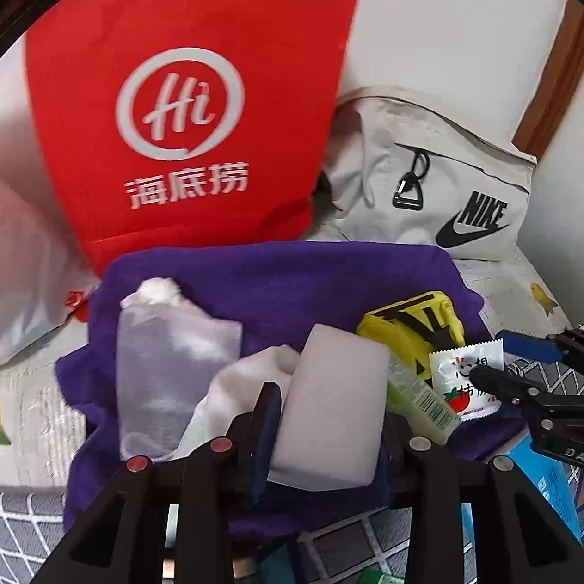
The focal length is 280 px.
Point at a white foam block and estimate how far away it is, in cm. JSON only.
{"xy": [327, 445], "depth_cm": 8.9}
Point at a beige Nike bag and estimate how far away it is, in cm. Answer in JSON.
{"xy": [409, 173], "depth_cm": 24.4}
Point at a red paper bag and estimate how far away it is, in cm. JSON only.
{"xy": [181, 117], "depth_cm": 13.5}
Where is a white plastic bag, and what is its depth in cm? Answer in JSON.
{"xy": [170, 351], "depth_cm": 17.7}
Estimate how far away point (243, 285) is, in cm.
23.6
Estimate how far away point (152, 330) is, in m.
0.173
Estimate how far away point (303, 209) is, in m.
0.252
